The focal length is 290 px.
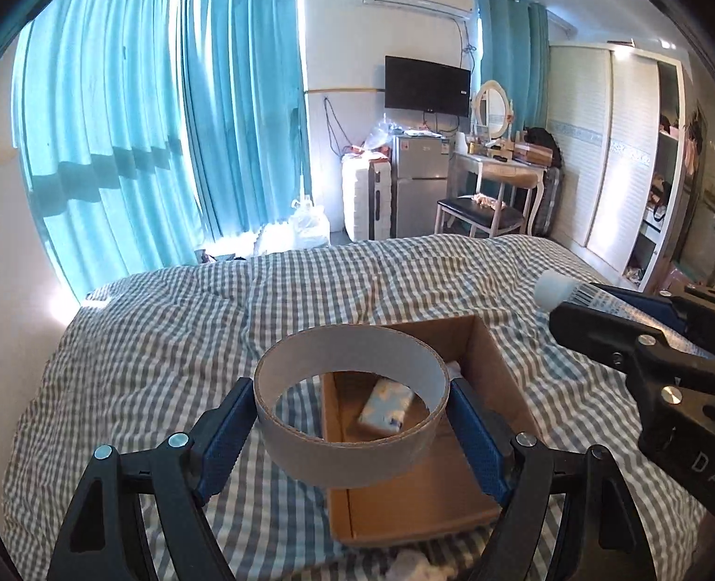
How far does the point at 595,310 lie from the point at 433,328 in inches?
9.53

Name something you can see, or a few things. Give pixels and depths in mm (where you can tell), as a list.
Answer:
- small pale packet [384,406]: 322 mm
- wide grey tape ring [349,383]

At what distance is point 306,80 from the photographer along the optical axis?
1.654m

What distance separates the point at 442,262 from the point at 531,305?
0.204m

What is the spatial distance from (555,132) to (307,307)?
2926mm

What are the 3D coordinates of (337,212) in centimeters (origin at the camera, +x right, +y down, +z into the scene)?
(-16.0, -63.8, 228.8)

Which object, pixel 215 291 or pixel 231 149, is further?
pixel 231 149

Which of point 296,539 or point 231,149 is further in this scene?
point 231,149

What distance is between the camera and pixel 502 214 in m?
1.522

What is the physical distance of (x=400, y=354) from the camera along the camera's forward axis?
0.455 ft

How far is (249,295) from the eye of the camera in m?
0.519

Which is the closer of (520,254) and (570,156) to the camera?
(520,254)

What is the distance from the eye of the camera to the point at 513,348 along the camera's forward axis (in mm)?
393

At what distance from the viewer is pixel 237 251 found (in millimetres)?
1997

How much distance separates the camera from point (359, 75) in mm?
1686

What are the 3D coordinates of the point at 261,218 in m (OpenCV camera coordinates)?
(-0.789, -0.606, 2.238)

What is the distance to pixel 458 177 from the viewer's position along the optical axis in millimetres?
2198

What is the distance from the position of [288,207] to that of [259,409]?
2.331 m
